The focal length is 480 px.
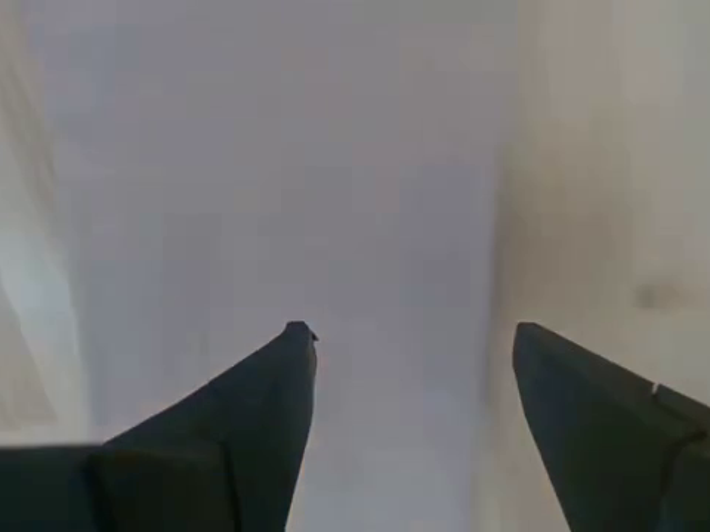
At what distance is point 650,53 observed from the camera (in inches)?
4.42

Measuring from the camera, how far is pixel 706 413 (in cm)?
6.3

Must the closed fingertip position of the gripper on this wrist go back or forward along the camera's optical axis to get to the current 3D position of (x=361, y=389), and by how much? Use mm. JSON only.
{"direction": "forward", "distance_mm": 38}

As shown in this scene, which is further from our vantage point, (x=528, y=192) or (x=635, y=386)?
(x=528, y=192)

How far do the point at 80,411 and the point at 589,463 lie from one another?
15.8 centimetres

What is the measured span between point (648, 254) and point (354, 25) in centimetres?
9.8

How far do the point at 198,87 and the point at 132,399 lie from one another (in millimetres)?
101

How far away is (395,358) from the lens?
0.142 metres

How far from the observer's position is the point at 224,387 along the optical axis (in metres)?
0.072

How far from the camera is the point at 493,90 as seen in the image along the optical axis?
12.0 centimetres

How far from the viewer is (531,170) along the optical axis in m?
0.123

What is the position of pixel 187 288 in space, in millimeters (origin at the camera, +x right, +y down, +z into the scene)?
(-50, 7, 146)

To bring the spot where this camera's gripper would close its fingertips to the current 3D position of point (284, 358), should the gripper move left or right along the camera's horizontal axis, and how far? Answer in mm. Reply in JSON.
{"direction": "left", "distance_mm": 27}

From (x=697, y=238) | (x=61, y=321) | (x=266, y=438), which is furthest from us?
(x=61, y=321)

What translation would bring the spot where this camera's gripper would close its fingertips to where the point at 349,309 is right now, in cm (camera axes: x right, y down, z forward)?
(-1.7, -0.6, 3.1)

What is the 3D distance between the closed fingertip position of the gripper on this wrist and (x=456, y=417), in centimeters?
4.8

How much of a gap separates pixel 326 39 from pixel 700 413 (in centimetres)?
11.2

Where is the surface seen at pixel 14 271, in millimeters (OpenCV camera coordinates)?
(-107, 2, 154)

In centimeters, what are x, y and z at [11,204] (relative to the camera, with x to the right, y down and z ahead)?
(-10.4, -1.9, 14.8)

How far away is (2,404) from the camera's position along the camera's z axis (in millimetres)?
170

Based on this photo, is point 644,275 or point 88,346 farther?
point 88,346

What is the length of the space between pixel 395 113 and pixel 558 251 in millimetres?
58

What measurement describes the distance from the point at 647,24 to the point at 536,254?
6.1 cm

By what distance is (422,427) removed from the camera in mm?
147

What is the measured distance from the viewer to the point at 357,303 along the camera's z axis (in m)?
0.139

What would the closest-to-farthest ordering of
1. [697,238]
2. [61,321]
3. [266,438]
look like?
[266,438]
[697,238]
[61,321]

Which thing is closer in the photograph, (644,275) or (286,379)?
(286,379)
